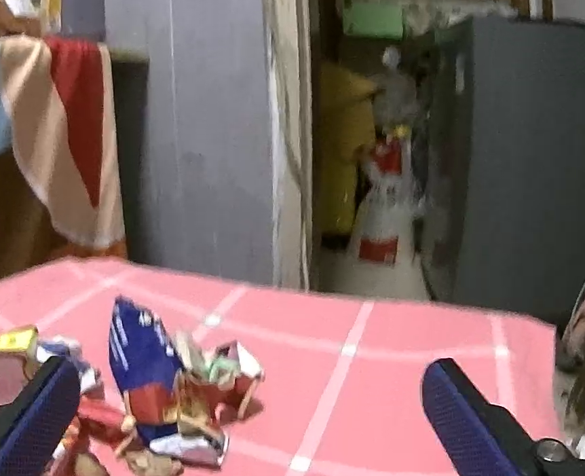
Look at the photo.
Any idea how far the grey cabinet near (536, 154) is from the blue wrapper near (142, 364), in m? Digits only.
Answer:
0.973
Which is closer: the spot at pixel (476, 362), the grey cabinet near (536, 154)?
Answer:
spot at pixel (476, 362)
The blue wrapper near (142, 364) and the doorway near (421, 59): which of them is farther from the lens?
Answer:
doorway
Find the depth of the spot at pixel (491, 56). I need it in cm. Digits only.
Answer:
81.1
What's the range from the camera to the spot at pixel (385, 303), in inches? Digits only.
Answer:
13.2
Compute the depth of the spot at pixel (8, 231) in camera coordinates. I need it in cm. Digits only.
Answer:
37.7
